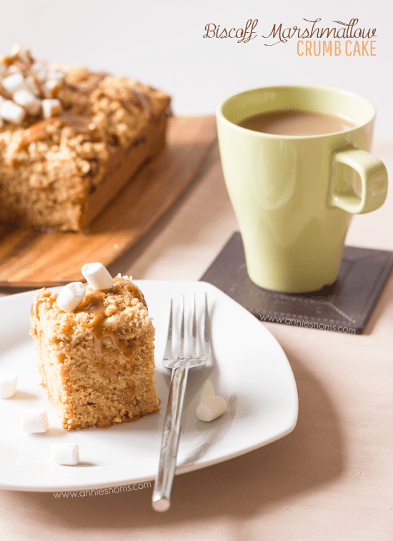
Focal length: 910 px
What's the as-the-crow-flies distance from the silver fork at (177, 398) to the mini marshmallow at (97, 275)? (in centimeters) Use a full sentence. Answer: The real-world distance between the silver fork at (177, 398) and the mini marshmallow at (97, 275) is approximately 8.1 cm.
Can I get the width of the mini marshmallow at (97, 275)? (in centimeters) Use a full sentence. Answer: To fit around the mini marshmallow at (97, 275), the fingers should spread 1.3 cm.
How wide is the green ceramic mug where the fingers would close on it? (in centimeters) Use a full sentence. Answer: The real-world width of the green ceramic mug is close to 10.6 cm.
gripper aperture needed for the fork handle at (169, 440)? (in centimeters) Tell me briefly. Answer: For the fork handle at (169, 440), the width is 0.8 cm.
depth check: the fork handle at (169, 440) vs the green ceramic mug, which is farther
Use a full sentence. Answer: Looking at the fork handle at (169, 440) and the green ceramic mug, the one further back is the green ceramic mug.
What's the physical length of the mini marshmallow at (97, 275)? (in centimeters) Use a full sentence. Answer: End to end, the mini marshmallow at (97, 275) spans about 2.0 cm.
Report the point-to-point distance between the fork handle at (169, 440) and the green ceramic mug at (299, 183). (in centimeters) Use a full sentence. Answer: Measured point to point, the fork handle at (169, 440) and the green ceramic mug at (299, 183) are 20.6 cm apart.
